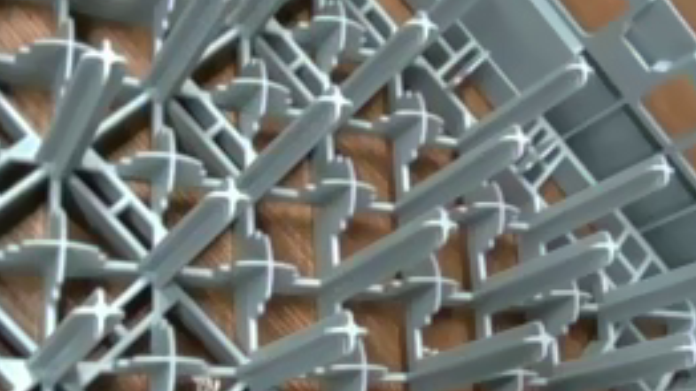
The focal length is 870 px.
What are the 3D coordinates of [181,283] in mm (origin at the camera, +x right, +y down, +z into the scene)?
(-62, 33, 324)

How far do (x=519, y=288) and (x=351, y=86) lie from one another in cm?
11.3

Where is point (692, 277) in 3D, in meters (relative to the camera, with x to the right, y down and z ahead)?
(0.151, 0.036, 0.376)

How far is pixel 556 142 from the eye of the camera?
43.4 centimetres

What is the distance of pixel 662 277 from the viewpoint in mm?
390

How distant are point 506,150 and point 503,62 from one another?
0.117m

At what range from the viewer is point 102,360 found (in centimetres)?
29.5

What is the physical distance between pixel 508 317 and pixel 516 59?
12.7cm

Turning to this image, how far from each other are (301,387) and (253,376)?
0.033 m

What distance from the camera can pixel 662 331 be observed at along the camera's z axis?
1.427ft

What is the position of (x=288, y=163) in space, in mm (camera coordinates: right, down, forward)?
(-22, -11, 322)

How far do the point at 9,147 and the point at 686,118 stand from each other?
0.962 ft

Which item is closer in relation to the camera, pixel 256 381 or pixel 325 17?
pixel 256 381

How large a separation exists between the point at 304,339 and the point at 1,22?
0.175 m

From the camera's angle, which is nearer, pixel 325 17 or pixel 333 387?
pixel 333 387

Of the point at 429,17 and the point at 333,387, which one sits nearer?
the point at 333,387

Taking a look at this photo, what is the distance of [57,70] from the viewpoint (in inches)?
12.65

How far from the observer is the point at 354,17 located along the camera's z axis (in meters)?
0.415

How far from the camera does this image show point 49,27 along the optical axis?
34.6 centimetres

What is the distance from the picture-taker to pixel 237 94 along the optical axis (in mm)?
358

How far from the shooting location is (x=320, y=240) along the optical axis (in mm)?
365
